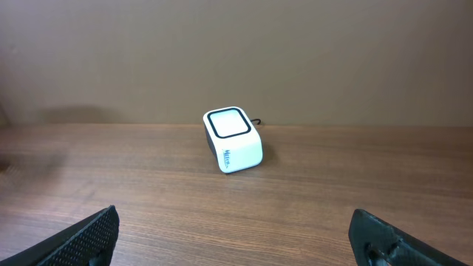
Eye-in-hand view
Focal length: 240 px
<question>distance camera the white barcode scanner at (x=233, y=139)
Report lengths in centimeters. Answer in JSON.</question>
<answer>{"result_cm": 44.5}</answer>
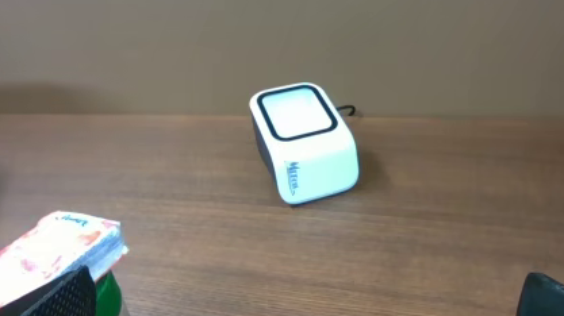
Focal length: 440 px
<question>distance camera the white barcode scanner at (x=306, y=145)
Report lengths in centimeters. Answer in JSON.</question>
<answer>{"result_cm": 44.2}</answer>
